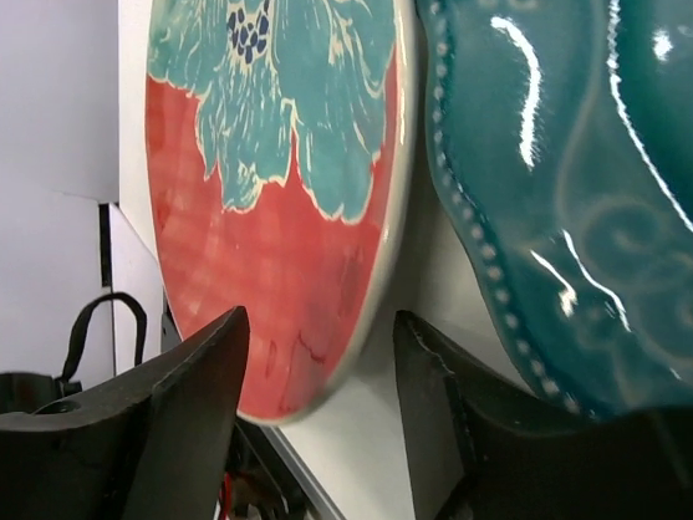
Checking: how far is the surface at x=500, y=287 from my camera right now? The surface at x=500, y=287 sits about 8.9 centimeters away.
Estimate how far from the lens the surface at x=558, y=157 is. Somewhere near 8.6 centimeters.
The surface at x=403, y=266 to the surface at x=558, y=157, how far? Looks like 6.8 centimeters.
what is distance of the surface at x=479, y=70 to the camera Depth: 9.3 centimeters.
